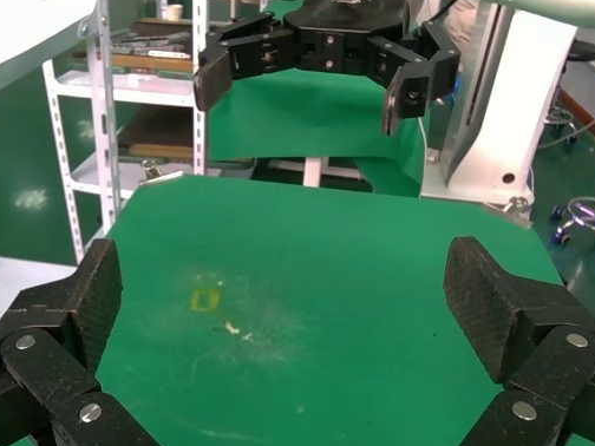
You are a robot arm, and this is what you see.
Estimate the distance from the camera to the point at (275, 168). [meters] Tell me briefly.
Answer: Roughly 2.63 m from the viewpoint.
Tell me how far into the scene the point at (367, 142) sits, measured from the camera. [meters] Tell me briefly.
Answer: The camera is 1.39 m from the point at (367, 142).
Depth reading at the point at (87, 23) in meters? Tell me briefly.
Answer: It's about 0.53 m away.
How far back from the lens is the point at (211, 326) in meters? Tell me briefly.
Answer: Maybe 0.54 m.
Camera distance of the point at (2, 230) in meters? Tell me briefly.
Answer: The camera is 1.92 m from the point at (2, 230).
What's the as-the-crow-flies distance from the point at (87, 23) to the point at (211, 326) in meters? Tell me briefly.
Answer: Best guess: 0.35 m.
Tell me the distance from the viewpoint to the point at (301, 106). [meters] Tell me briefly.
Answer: Roughly 1.32 m from the viewpoint.
